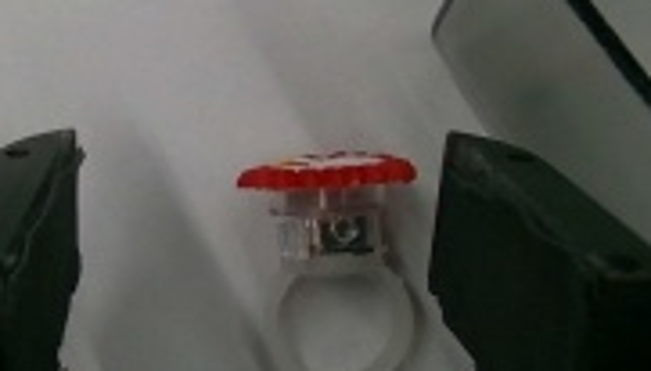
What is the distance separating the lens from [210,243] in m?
0.116

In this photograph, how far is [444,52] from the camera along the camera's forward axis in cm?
11.8

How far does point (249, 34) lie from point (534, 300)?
6.6 cm

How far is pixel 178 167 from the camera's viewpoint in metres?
0.119

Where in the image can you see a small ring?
[339, 268]

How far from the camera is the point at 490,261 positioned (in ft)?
0.282

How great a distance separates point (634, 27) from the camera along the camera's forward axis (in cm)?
13.1

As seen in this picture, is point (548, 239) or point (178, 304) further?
point (178, 304)

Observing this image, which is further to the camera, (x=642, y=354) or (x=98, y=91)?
(x=98, y=91)

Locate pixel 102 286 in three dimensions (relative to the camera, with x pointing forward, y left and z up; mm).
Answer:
(113, 33, -15)

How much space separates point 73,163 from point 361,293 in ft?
0.150

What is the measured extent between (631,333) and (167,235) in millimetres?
66

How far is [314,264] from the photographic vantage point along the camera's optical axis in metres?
0.107

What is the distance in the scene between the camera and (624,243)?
0.243 feet

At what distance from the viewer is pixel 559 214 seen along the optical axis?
7.8cm

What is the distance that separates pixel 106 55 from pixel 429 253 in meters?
0.058

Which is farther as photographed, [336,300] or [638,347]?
[336,300]

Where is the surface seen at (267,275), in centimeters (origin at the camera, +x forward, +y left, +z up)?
(11.6, 0.9, -1.3)
